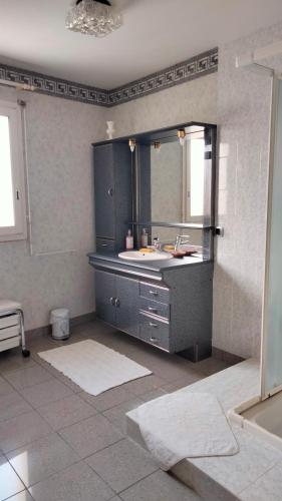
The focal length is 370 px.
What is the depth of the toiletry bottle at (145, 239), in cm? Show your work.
Opposite edges: (144, 228), (144, 247)
Actual size ≈ 18.8 cm
Size in the image = 247 − 228 = 19 px
Distance from the camera = focal length × actual size / size in the image = 370 × 18.8 / 19 = 366.1 cm
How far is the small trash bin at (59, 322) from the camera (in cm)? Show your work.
Opposite edges: (60, 308), (60, 340)
Actual size ≈ 30.0 cm
Size in the image = 340 − 308 = 32 px
Distance from the camera = focal length × actual size / size in the image = 370 × 30.0 / 32 = 346.9 cm
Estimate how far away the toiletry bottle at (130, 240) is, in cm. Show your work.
Opposite edges: (129, 229), (129, 250)
Actual size ≈ 20.5 cm
Size in the image = 250 − 229 = 21 px
Distance from the camera = focal length × actual size / size in the image = 370 × 20.5 / 21 = 361.2 cm
